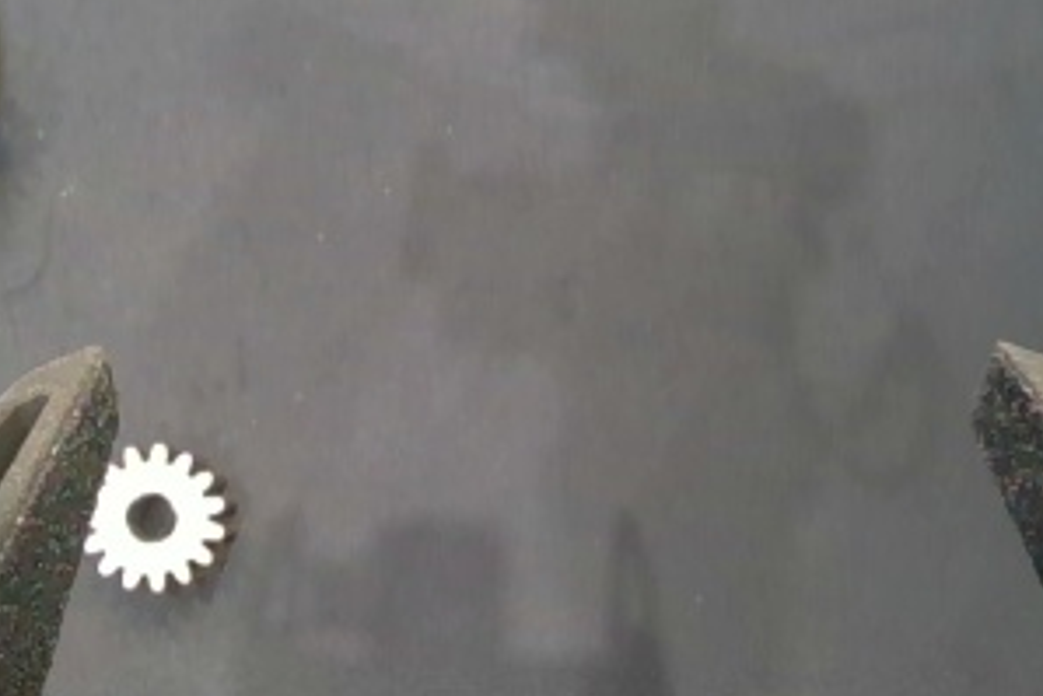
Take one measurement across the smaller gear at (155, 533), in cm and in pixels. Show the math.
Real size: about 3.9 cm
Edges: (136, 585), (184, 457)
Apparent size = sqrt((184 - 136)^2 + (585 - 457)^2) = 137 px
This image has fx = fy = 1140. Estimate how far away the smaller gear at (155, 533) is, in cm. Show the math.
Depth = focal length * real size / apparent size = 1140 * 3.9 / 137 = 32.5 cm
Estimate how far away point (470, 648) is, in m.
0.349
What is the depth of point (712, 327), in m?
0.356
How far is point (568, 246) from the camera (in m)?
0.356
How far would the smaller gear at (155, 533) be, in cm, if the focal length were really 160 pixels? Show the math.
Depth = focal length * real size / apparent size = 160 * 3.9 / 137 = 4.6 cm
